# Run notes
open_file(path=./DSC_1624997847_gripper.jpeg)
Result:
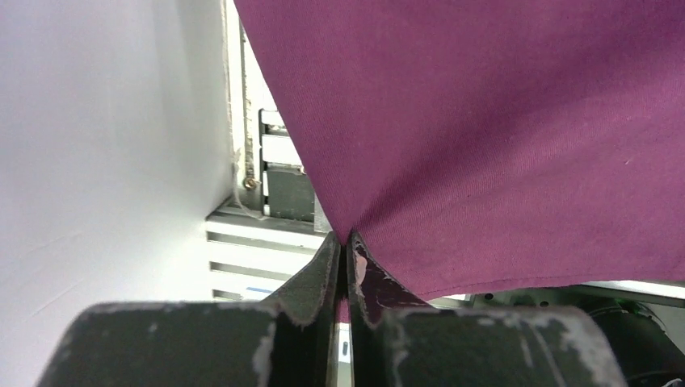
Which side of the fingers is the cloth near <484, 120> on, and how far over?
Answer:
80 millimeters right.
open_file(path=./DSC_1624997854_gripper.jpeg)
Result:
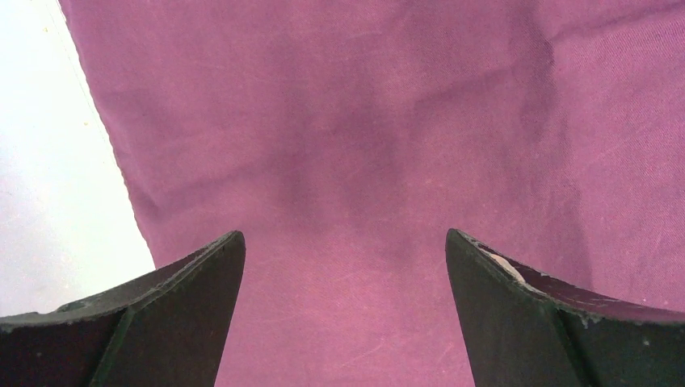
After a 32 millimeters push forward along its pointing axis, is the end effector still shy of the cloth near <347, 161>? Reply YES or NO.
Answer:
YES.
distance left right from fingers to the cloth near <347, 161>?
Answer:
2 millimeters right.
